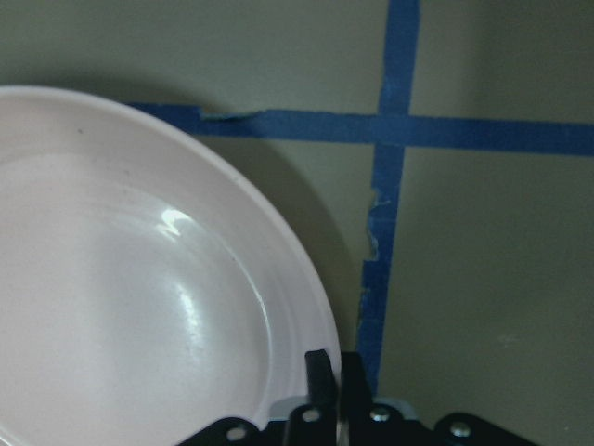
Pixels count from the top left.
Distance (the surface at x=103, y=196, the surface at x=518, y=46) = 14.5 centimeters
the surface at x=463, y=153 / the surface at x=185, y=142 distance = 9.1 centimeters
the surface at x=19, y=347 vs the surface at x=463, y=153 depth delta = 3.4 centimeters
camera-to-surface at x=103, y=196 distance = 15.4 centimeters
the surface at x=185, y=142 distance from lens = 14.1 centimeters
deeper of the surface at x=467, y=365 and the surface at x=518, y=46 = The surface at x=467, y=365
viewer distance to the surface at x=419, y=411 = 17.3 centimeters
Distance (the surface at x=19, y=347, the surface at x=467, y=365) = 17.8 centimeters
